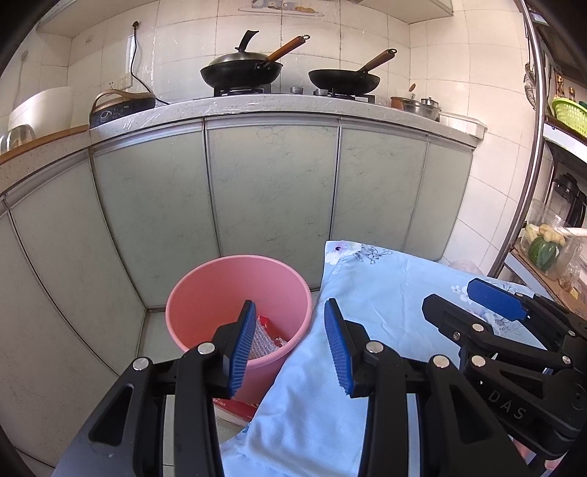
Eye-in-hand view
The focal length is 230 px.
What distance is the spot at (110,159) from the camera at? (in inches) Roughly 18.3 in
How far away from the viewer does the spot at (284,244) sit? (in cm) Roughly 79.6 cm
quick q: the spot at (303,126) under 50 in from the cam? Yes
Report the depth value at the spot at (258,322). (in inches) Roughly 17.0 in
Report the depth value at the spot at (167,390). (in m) Roughly 0.062 m
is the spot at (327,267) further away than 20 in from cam No
